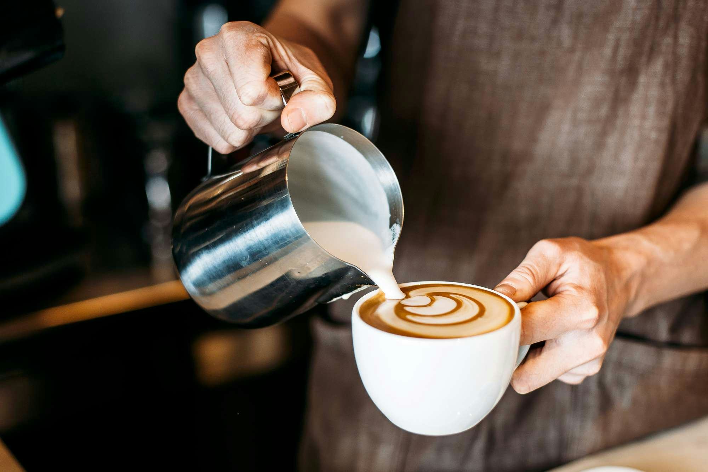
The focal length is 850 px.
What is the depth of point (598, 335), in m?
0.510
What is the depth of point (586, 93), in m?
0.650
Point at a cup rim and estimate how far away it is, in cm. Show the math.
Pixel: (437, 339)
Endpoints: (352, 314), (520, 315)
Size in the image = sqrt((520 - 352)**2 + (315 - 314)**2) = 168 px
Physical size ~ 9.2 cm
Distance = focal length * physical size / size in the image = 850 * 9.2 / 168 = 46.5 cm
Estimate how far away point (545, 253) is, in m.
0.506
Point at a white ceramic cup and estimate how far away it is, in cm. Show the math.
Pixel: (437, 371)
Endpoints: (359, 373), (517, 365)
Size in the image = sqrt((517 - 359)**2 + (373 - 365)**2) = 158 px
Physical size ~ 8.4 cm
Distance = focal length * physical size / size in the image = 850 * 8.4 / 158 = 45.2 cm
